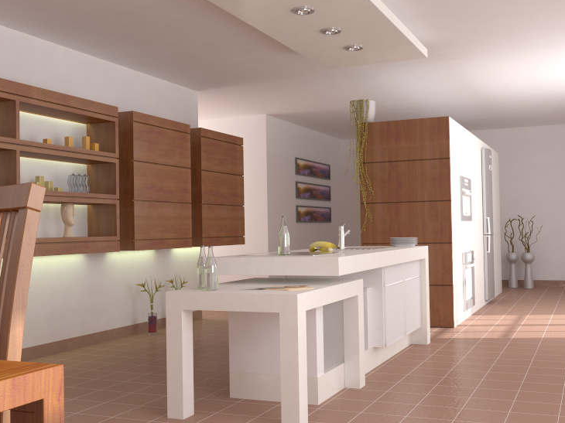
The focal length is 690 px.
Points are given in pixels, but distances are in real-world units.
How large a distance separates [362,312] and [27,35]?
338cm

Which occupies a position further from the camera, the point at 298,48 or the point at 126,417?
the point at 298,48

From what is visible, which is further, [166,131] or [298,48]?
[166,131]

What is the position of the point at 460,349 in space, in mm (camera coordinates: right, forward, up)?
(1375, 5230, -1067)

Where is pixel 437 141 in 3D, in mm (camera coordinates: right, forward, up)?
(1477, 6472, 670)

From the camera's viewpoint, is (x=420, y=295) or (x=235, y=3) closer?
(x=235, y=3)

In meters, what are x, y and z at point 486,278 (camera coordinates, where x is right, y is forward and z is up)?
(2.46, 8.19, -0.81)

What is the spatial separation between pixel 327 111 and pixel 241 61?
2890 mm

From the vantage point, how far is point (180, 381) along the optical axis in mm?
3509

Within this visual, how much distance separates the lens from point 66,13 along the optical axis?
16.0 ft

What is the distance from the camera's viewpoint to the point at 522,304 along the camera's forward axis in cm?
816

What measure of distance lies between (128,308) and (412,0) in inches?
147

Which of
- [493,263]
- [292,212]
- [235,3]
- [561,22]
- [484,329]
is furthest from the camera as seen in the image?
[292,212]

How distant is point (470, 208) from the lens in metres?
7.38

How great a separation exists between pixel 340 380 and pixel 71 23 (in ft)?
10.6

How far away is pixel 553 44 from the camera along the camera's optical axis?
19.0 feet

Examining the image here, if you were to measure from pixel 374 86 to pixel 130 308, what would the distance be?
3.47 m

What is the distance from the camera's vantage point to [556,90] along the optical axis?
7.79m

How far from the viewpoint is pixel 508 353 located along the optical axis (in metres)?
5.05

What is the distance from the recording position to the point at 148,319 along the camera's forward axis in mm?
6429

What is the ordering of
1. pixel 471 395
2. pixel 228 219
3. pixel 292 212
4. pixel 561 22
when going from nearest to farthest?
pixel 471 395 < pixel 561 22 < pixel 228 219 < pixel 292 212

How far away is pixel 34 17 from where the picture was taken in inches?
195

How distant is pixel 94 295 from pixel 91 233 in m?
0.57
